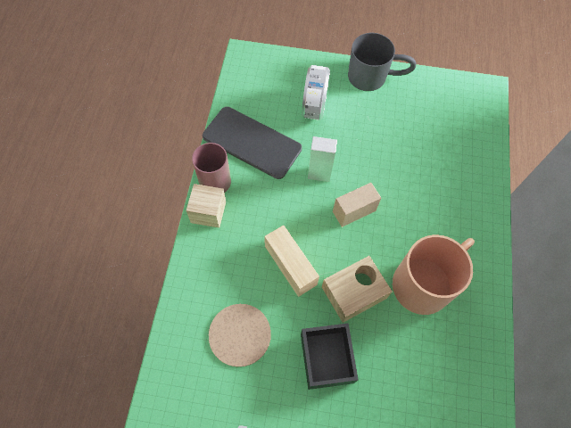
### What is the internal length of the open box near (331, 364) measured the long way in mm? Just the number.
65

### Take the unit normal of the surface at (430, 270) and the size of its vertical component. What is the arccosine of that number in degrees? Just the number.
0

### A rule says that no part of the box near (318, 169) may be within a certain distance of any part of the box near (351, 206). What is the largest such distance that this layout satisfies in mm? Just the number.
48

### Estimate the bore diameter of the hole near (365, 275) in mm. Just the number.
30

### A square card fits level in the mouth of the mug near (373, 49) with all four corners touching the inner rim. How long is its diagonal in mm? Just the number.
69

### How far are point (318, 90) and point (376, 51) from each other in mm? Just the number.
172

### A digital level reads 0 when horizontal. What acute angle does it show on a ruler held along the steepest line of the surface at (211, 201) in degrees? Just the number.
0

